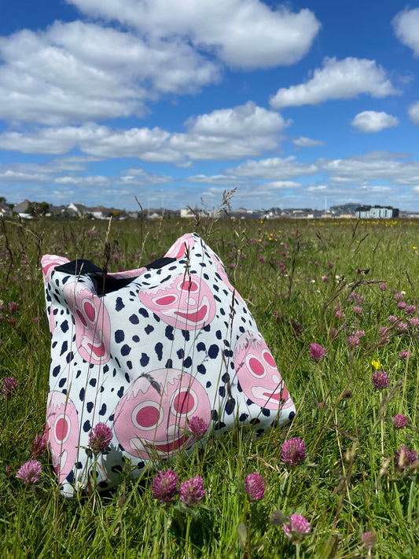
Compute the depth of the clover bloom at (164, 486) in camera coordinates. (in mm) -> 441
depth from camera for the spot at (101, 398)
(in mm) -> 539
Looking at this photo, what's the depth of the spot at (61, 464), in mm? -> 531
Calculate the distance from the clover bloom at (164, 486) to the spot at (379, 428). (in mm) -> 291
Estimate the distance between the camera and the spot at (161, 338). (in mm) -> 555
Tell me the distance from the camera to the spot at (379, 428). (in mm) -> 586
